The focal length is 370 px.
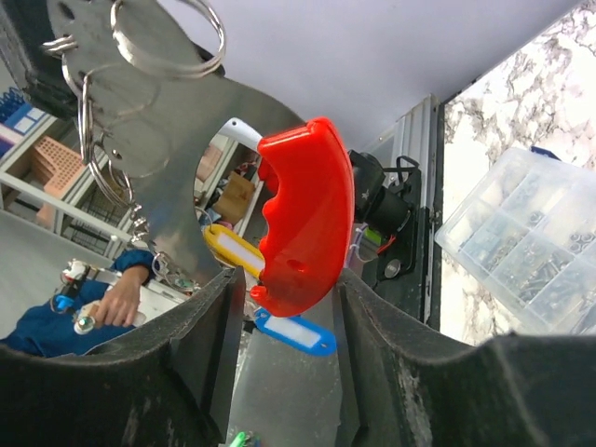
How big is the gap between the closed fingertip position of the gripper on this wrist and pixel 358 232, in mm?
533

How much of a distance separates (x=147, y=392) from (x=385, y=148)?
2.498 ft

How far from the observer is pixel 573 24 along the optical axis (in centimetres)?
47.9

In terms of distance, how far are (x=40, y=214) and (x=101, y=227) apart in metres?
0.447

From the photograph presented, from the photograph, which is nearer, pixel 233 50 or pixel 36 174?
pixel 233 50

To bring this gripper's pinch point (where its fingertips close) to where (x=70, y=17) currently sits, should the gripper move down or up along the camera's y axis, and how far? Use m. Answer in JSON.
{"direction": "up", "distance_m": 0.083}

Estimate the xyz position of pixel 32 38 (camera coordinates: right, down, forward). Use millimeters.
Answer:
(-74, -52, 100)

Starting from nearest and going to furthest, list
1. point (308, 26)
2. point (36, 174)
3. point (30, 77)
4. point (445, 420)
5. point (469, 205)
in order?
1. point (445, 420)
2. point (30, 77)
3. point (469, 205)
4. point (308, 26)
5. point (36, 174)

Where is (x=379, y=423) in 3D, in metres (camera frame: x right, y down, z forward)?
(0.014, 0.036, 0.066)

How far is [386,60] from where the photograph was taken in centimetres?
67.4

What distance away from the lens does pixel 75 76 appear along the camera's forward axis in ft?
0.345

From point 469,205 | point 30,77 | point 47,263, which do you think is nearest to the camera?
point 30,77

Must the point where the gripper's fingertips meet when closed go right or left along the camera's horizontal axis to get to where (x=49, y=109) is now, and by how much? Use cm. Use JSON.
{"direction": "left", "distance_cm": 6.9}

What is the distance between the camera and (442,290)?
44.3 centimetres

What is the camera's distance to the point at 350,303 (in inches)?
4.01

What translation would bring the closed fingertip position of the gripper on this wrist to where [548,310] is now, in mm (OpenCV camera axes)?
(224, 55, 170)

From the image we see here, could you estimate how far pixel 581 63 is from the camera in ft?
1.414

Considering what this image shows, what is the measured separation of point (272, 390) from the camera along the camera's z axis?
0.660 metres

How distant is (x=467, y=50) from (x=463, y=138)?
186mm

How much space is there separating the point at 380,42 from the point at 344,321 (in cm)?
66.2

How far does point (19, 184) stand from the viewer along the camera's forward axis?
1.732 metres

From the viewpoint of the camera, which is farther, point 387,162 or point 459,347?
point 387,162

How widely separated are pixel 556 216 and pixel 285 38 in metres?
0.555

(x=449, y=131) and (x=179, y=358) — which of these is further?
(x=449, y=131)

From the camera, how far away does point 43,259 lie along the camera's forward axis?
202.3cm

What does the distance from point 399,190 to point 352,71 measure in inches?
10.60

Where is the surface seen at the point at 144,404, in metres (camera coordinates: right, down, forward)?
(-0.024, 0.028, 0.056)
